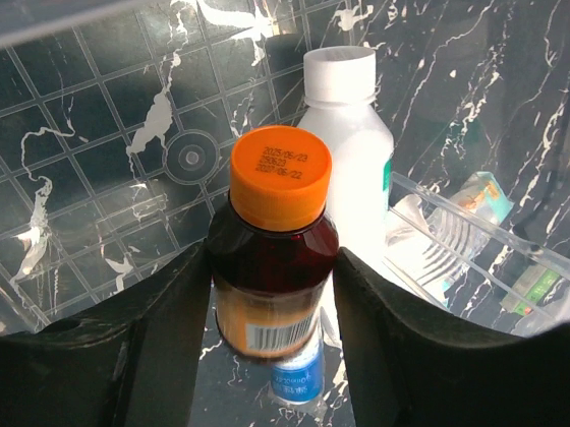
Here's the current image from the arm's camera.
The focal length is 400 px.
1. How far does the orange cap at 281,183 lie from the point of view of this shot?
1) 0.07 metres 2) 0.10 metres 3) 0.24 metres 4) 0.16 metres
2) 0.10 metres
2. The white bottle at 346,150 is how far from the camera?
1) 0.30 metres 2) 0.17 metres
2) 0.17 metres
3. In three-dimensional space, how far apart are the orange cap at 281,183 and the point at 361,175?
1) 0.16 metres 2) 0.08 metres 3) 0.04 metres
2) 0.08 metres
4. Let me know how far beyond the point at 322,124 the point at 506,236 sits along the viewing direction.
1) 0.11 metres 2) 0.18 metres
2) 0.18 metres
